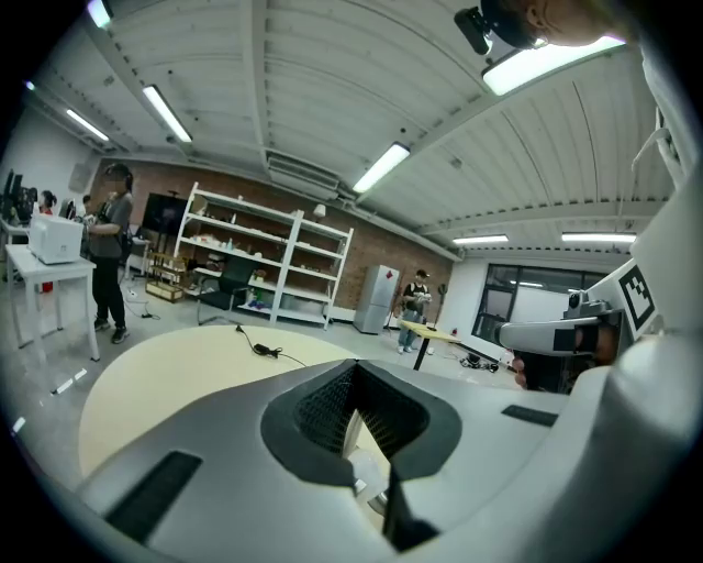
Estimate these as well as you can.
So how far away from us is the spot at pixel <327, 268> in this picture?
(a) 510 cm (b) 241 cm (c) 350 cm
c
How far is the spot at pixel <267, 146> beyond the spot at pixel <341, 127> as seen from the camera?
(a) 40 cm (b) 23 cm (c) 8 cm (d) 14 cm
a
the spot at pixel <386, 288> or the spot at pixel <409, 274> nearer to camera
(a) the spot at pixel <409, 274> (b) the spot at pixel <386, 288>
b
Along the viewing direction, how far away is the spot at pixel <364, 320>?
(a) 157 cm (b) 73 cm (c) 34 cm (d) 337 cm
d
